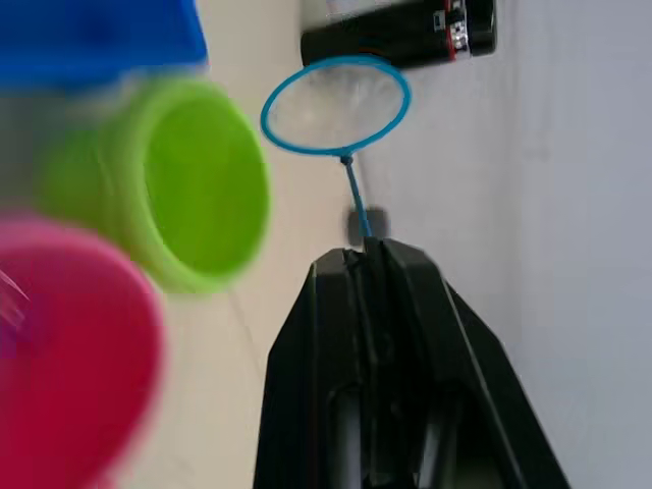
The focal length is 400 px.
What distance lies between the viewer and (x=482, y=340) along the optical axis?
2.44 inches

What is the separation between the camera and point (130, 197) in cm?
17.5

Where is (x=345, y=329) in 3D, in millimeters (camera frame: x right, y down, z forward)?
(3, 14, 62)

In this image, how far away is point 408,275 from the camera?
2.75 inches

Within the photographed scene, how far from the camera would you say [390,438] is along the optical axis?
63mm

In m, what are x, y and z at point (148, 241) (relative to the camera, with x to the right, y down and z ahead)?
(-0.081, 0.000, 0.180)

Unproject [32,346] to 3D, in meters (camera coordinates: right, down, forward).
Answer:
(-0.143, 0.051, 0.191)

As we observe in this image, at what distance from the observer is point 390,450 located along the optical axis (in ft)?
0.209

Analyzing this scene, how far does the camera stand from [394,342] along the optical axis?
0.213ft

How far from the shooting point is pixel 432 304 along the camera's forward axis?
0.065 meters

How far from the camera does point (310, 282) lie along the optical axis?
74mm

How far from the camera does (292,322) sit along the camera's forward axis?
2.73 inches
